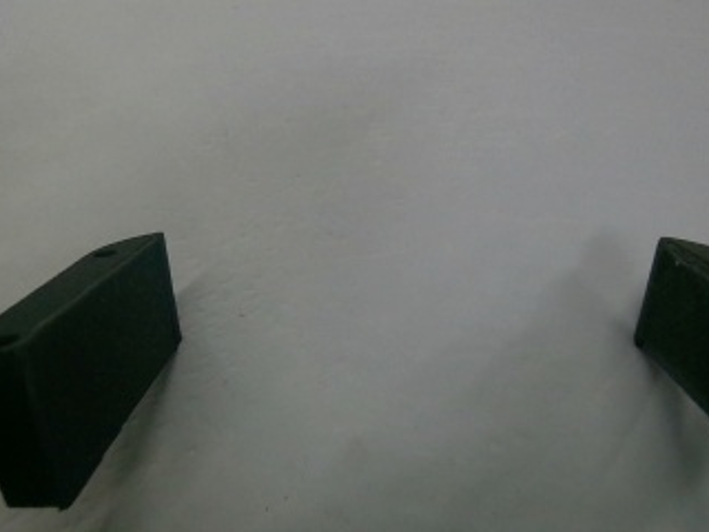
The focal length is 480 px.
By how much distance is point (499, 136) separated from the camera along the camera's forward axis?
0.383 feet

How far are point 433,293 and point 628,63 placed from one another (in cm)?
8.8

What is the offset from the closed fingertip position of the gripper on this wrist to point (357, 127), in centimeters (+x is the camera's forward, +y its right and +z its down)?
(1.1, -0.9, -2.9)

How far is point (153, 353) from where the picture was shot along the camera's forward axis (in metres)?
0.08

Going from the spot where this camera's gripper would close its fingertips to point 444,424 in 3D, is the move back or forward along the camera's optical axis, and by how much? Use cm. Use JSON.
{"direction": "back", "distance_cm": 1.8}

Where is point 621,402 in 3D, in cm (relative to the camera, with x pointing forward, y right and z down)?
(9.0, 5.1, 2.6)

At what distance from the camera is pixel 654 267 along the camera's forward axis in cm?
7.9

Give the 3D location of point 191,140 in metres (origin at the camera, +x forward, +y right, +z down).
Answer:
(0.117, -0.039, -0.030)

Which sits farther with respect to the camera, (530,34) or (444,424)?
(530,34)

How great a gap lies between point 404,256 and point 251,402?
43mm

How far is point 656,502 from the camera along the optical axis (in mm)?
83

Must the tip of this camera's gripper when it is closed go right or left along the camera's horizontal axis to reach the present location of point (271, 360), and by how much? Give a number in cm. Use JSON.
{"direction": "left", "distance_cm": 2.6}

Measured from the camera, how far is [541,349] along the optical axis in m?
0.10

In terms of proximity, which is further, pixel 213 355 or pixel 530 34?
pixel 530 34

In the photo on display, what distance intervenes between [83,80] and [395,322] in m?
0.10

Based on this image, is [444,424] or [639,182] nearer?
[444,424]

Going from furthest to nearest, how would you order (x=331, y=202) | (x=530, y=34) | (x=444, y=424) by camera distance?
(x=530, y=34), (x=331, y=202), (x=444, y=424)

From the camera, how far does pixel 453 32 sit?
0.13 metres

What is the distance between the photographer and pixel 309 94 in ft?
0.40

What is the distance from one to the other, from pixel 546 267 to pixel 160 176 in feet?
0.29

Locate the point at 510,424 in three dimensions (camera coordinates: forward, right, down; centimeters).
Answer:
(8.9, 2.9, 3.0)

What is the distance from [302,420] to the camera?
90mm

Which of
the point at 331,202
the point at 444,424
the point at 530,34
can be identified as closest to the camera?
the point at 444,424

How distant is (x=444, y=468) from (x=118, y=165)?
0.10 meters

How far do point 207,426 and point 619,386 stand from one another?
0.08 m

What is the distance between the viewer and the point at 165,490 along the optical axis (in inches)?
3.40

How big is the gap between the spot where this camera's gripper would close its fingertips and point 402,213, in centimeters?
0.7
